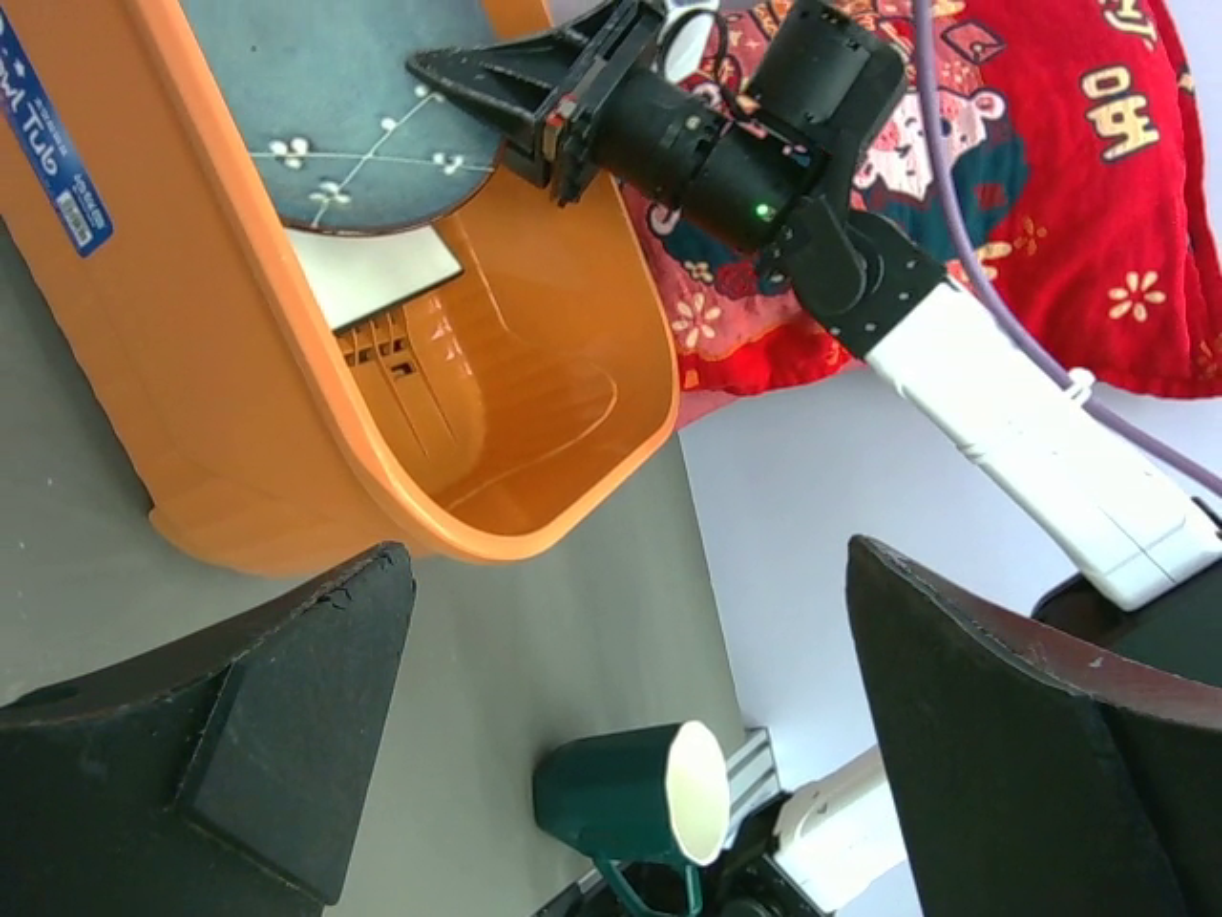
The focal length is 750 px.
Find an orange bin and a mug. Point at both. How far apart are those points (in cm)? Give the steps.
Orange bin: at (291, 444), depth: about 25.2 cm
Mug: at (642, 793), depth: about 44.5 cm
Difference in the image plane: about 24.0 cm
Depth difference = 44.5 - 25.2 = 19.3 cm
Straight-line distance = sqrt(difference in the image plane^2 + depth difference^2) = sqrt(24.0^2 + 19.3^2) = 30.8 cm
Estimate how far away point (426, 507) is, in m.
0.244
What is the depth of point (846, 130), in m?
0.360
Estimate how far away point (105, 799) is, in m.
0.063
